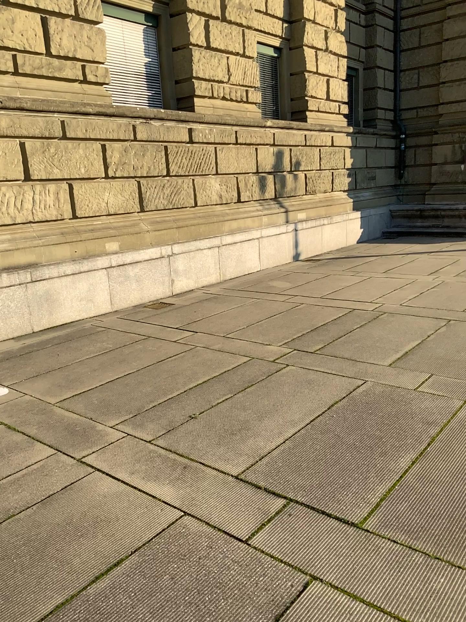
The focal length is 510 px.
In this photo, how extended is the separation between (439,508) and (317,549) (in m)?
0.73

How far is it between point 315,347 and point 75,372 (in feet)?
7.46

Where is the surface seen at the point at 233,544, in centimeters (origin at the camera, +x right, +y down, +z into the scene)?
(0, 109, 233)

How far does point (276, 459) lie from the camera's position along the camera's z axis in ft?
10.0

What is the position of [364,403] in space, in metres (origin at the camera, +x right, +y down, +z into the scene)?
(0.96, 0.72, 3.72)

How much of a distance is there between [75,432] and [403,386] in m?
2.45

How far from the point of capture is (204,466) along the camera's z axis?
3010 mm

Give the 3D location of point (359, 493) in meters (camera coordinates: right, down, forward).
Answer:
(0.67, 0.99, 2.69)

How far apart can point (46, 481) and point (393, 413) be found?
2.27 metres

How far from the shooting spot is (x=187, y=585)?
6.93 ft

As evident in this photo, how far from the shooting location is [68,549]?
2.38 m

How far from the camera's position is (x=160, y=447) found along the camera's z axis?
3.26 meters

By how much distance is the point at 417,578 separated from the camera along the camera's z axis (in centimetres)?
196

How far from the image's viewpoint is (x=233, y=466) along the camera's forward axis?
301 centimetres

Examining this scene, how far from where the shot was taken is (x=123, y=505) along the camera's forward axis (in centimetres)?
266

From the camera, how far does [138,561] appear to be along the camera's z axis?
226 centimetres

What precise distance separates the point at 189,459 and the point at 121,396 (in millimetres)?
1216
